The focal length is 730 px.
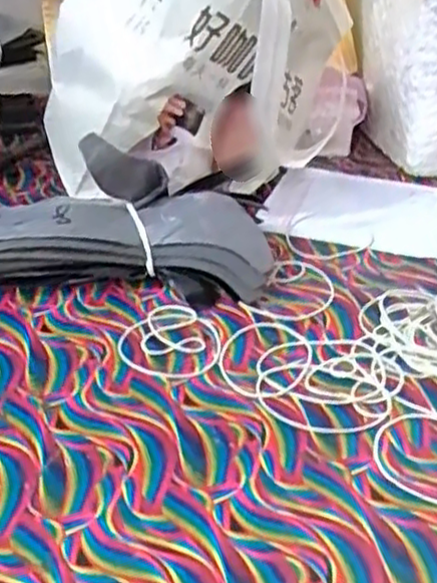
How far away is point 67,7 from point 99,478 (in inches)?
17.58

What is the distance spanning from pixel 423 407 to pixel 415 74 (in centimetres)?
40.4

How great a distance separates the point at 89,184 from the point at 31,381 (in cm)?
25.8

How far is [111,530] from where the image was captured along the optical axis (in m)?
0.38

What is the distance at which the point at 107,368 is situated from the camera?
49.1cm

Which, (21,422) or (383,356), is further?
(383,356)

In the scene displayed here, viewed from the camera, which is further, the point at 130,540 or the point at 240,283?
the point at 240,283

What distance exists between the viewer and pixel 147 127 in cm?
65.0

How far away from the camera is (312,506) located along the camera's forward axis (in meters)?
0.40

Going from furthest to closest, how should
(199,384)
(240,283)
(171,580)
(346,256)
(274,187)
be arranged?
(274,187) → (346,256) → (240,283) → (199,384) → (171,580)

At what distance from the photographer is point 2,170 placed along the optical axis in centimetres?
77.9

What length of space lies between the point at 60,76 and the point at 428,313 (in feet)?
1.39

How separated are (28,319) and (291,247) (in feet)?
0.78

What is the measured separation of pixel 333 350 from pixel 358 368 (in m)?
0.03

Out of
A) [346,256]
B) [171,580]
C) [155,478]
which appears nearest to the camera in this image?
[171,580]

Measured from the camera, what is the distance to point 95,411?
46.0 centimetres

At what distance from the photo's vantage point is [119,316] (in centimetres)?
55.0

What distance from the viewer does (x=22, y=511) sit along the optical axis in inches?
15.30

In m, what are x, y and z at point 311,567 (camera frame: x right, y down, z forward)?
(0.047, 0.139, 0.362)

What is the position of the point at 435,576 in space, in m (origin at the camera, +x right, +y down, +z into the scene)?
(0.109, 0.143, 0.362)

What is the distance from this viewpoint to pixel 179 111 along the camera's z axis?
2.155 feet

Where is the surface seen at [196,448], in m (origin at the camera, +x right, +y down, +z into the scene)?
(-0.013, 0.094, 0.435)
